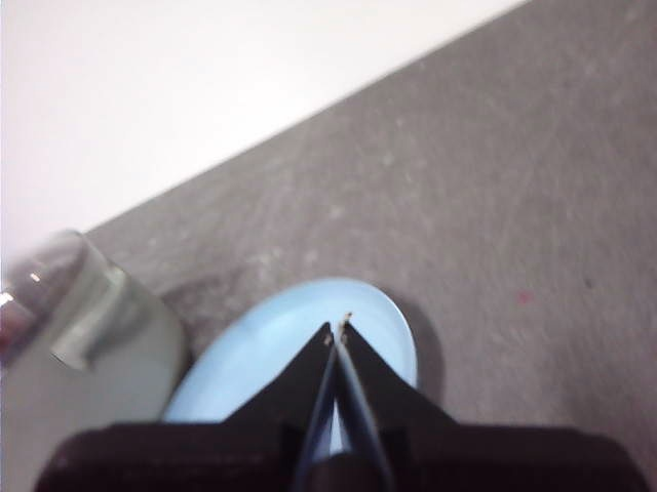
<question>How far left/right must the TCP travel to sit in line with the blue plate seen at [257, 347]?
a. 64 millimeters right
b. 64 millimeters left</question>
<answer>b</answer>
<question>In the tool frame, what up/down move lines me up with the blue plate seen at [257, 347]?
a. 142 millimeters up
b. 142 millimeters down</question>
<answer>b</answer>
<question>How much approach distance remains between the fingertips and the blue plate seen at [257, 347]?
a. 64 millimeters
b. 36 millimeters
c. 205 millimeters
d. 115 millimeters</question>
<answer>c</answer>
